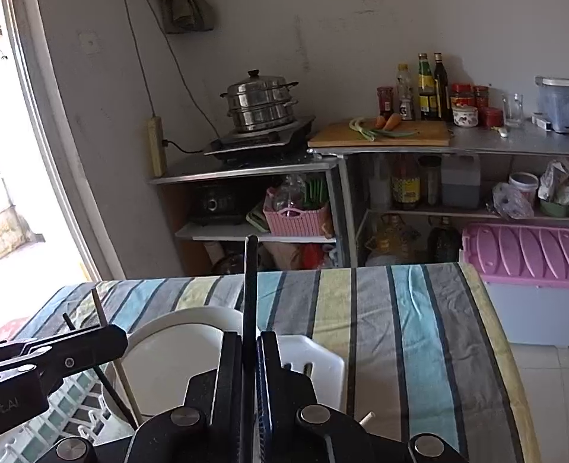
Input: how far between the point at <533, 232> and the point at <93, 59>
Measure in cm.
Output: 174.8 centimetres.
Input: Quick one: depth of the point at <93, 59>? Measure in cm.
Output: 107.0 centimetres.
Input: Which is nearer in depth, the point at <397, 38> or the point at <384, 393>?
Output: The point at <384, 393>.
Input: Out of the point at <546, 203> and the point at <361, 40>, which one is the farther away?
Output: The point at <361, 40>.
